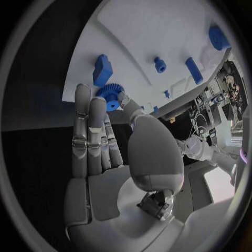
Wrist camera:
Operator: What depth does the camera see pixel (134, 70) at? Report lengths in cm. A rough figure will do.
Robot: 10 cm.
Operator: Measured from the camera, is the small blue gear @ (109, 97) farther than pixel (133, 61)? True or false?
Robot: True.
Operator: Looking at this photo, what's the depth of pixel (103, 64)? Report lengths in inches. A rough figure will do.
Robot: 2 in.
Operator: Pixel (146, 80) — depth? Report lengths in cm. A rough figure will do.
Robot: 13 cm.
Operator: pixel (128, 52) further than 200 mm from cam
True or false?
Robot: False.
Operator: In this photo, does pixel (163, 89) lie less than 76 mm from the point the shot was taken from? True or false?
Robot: False.
